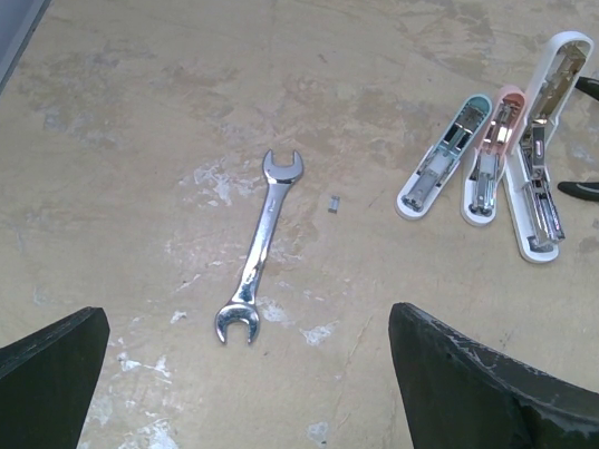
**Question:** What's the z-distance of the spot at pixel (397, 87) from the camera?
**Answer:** 18.2 in.

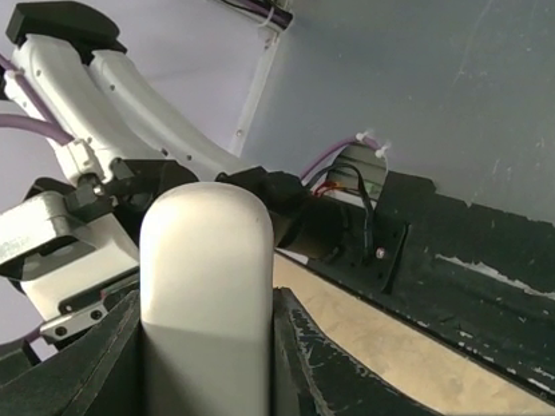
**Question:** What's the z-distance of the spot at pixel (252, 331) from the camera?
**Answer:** 4.7 in.

